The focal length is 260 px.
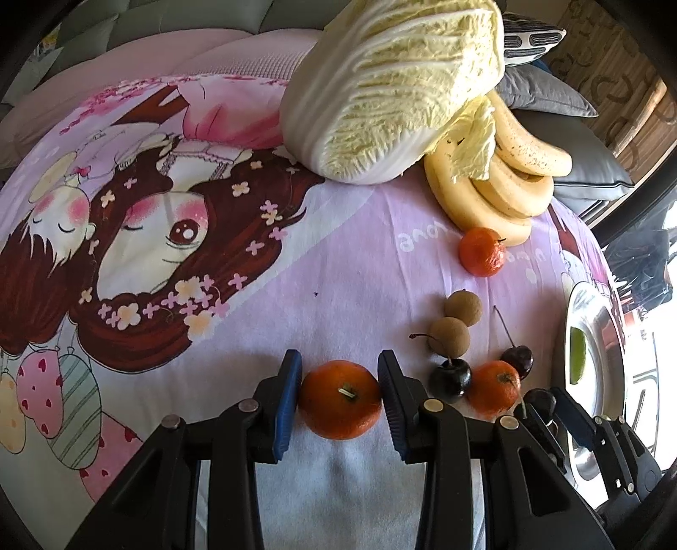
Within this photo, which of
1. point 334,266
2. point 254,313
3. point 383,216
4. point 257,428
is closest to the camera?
point 257,428

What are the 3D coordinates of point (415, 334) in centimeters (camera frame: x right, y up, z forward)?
(4.5, -2.5, 14.3)

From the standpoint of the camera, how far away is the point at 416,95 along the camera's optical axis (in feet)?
0.328

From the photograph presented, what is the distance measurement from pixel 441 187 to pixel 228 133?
188mm

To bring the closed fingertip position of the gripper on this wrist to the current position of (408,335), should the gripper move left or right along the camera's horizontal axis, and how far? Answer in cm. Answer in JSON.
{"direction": "right", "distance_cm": 4.3}

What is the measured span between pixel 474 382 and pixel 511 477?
10.8cm

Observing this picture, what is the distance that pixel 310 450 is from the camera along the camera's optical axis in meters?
0.113

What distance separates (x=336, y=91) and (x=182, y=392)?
17.7cm

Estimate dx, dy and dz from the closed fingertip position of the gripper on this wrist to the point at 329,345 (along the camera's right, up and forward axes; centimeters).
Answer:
(-0.4, 0.6, 0.8)

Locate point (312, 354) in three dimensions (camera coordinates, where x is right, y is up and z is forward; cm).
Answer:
(-1.3, -3.4, 13.4)

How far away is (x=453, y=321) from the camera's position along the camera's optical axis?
14.4 cm

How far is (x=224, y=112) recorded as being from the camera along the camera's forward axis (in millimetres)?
199

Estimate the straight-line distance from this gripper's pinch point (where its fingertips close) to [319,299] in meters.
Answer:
0.035

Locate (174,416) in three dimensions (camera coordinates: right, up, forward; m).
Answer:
(-0.052, -0.041, 0.065)

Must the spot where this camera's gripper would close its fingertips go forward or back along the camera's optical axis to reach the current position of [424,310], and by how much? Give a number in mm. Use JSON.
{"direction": "forward", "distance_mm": 30}

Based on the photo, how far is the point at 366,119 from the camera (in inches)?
4.76

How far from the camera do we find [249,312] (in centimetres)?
13.4

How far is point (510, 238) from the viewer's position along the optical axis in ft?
0.685

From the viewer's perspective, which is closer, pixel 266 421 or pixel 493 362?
pixel 266 421

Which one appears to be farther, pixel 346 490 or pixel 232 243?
pixel 232 243

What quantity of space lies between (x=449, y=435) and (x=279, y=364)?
91 mm

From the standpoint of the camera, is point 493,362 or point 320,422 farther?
point 493,362

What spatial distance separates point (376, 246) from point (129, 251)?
16.6 centimetres

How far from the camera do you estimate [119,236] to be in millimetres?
126

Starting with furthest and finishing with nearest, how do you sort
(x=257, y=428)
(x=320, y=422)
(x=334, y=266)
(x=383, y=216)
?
(x=383, y=216) > (x=334, y=266) > (x=320, y=422) > (x=257, y=428)

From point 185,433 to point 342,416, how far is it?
0.198ft

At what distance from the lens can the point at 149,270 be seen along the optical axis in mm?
127
